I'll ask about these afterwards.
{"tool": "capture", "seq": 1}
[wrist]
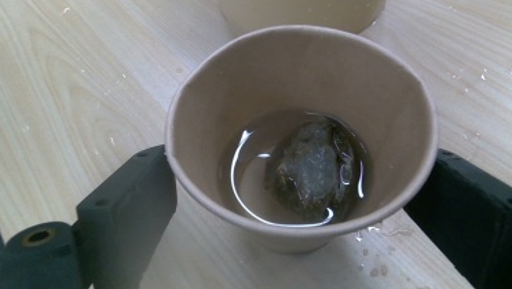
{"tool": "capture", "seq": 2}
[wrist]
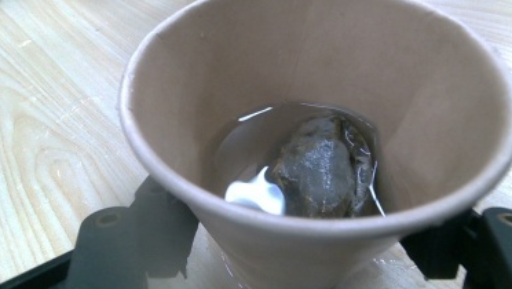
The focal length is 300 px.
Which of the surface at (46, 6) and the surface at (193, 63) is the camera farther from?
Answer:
It's the surface at (46, 6).
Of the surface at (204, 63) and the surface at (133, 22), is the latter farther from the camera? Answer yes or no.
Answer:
Yes.
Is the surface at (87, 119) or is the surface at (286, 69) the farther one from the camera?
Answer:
The surface at (87, 119).
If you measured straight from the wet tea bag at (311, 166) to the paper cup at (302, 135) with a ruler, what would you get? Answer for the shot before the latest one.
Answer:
Looks like 1.5 cm.
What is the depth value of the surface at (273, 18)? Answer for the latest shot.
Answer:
The depth is 7.6 cm.
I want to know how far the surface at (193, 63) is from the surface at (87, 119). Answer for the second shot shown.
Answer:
Estimated: 12.8 cm.
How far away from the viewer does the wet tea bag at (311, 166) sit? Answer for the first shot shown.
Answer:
I'd estimate 11.9 cm.
